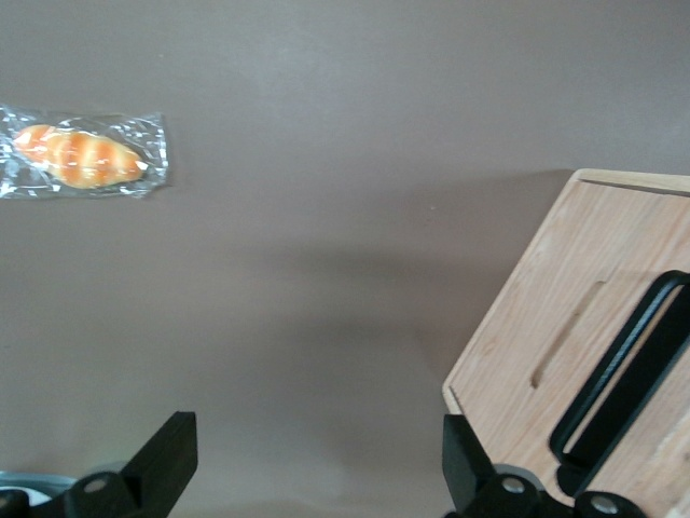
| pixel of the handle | <625, 383> |
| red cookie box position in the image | not in the image |
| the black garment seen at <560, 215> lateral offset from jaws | no black garment in this image |
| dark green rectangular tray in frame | no |
